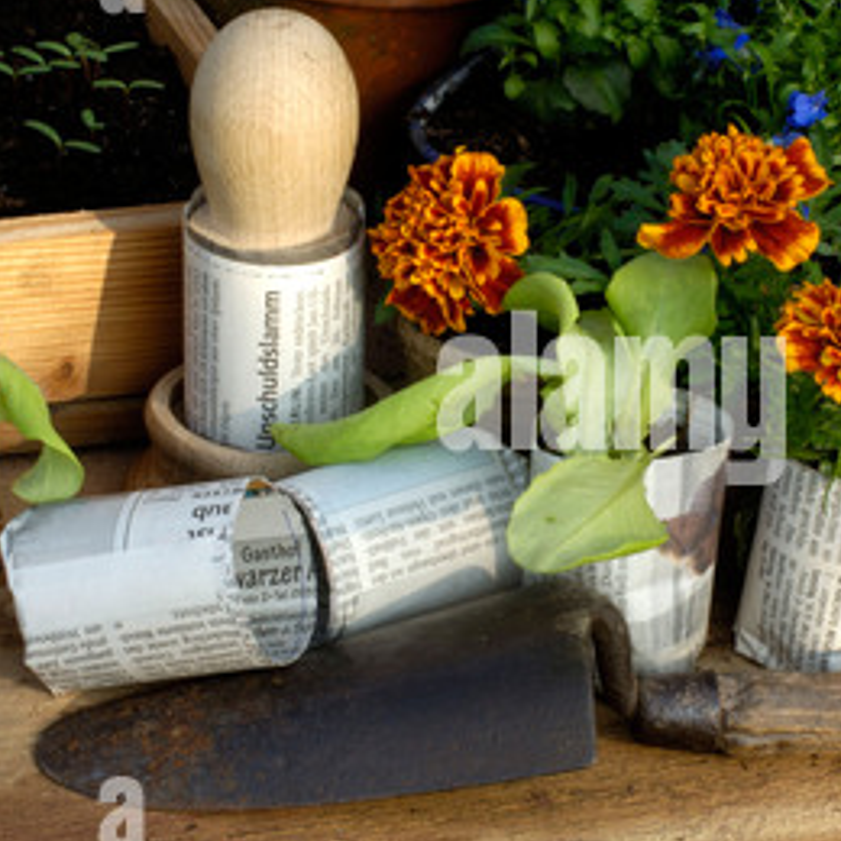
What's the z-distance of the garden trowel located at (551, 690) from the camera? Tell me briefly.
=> About 680 mm.
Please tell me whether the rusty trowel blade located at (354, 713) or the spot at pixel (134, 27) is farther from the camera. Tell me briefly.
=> The spot at pixel (134, 27) is deeper.
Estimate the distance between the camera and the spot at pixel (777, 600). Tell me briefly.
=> I'd say 728 mm.
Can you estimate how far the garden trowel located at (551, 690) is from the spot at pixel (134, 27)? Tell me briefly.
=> It comes to 305 mm.
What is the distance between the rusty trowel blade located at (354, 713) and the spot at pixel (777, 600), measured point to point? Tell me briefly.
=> Best guess: 125 mm.
